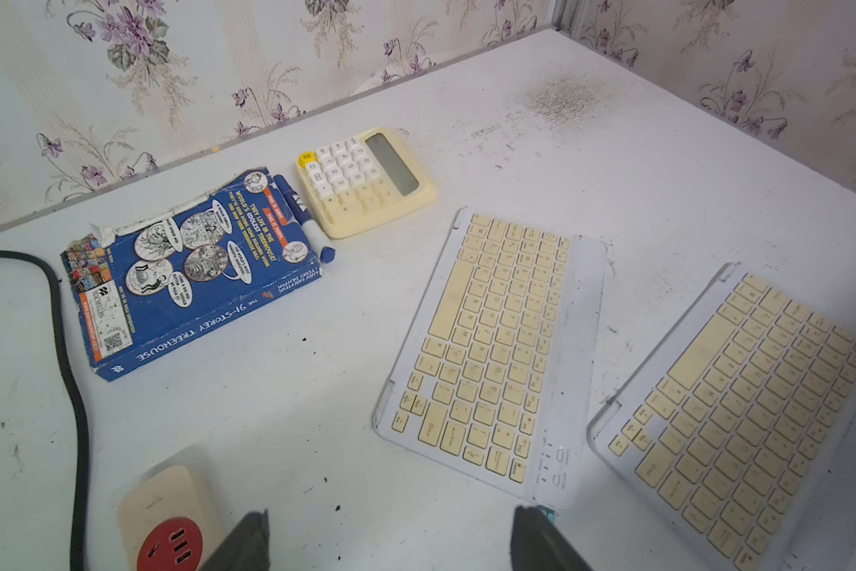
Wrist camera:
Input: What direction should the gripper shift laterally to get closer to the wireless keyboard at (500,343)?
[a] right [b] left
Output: [a]
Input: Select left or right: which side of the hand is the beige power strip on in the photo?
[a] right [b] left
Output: [b]
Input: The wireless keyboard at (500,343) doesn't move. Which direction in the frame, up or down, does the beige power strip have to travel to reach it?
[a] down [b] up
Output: [b]
